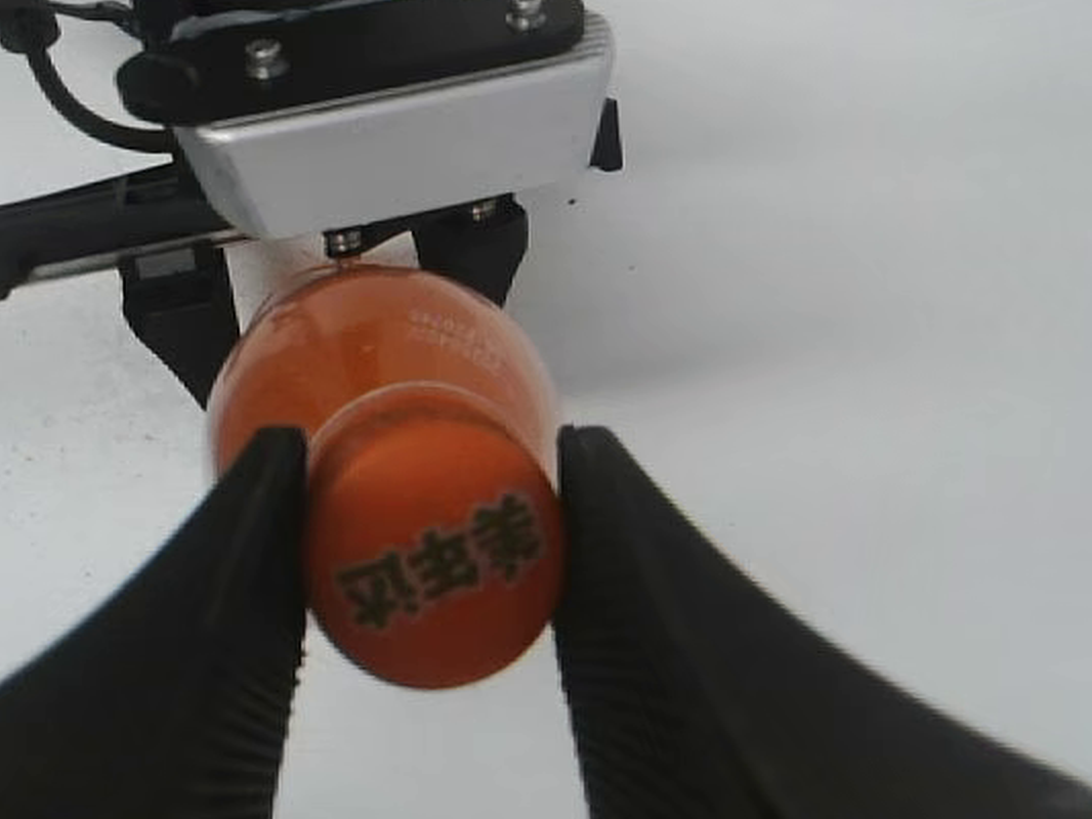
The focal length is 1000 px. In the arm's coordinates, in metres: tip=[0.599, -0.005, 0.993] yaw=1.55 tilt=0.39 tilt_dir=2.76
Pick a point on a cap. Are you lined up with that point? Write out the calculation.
Cap: pixel (433, 555)
Going straight down, the gripper lands at: (435, 503)
Offset right in the picture ≈ -0.003 m
Offset up in the picture ≈ 0.000 m
Picture right, in the arm's axes = (cos(yaw), sin(yaw)) = (cos(1.55), sin(1.55)) = (0.021, 1.000)
Picture up, in the arm's axes = (-sin(yaw), cos(yaw)) = (-1.000, 0.021)
Move = offset right * picture right + offset up * picture up = -0.003 * (0.021, 1.000) + 0.000 * (-1.000, 0.021) = (0.000, -0.003) m
Goal = tip + move = (0.599, -0.005) + (0.000, -0.003) = (0.599, -0.008) m
Distance to move = sqrt(0.000^2 + (-0.003)^2) = 0.003 m
Lined up (within 0.02 m)? 0.003 < 0.02, so yes
